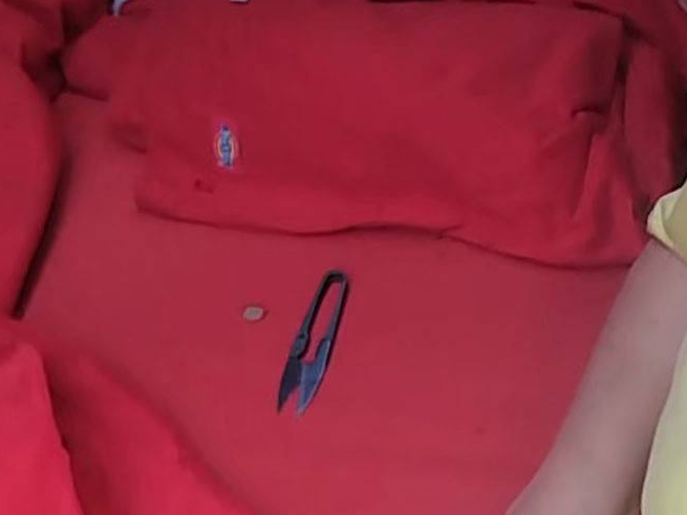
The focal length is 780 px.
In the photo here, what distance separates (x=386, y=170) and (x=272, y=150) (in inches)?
3.24

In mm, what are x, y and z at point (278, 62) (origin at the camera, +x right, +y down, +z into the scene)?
(-45, -138, 568)

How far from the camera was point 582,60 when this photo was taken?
56.4cm

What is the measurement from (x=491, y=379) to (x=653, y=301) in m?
0.13

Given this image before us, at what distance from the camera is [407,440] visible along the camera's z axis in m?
0.44

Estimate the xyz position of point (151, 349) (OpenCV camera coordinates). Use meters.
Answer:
(-0.114, 0.056, 0.484)

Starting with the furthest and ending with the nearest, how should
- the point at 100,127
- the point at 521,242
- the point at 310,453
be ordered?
the point at 100,127, the point at 521,242, the point at 310,453

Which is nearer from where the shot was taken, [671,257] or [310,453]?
[671,257]

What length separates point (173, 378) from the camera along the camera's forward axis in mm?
471

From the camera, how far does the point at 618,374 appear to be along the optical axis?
349 mm

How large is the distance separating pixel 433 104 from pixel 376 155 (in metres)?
0.05

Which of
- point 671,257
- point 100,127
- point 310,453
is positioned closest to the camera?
point 671,257

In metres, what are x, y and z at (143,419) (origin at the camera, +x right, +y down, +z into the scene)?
(-0.107, 0.088, 0.437)

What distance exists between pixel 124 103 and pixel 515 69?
0.925ft

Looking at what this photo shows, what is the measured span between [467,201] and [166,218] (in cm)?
20.4

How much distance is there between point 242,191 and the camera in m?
0.56

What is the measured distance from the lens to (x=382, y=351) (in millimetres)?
481

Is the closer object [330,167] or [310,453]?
[310,453]

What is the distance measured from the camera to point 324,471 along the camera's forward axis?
43.1 cm

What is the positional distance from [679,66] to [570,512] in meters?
0.52

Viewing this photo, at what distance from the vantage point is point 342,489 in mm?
425

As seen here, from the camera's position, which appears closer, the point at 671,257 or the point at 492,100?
the point at 671,257

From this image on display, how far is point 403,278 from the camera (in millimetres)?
515
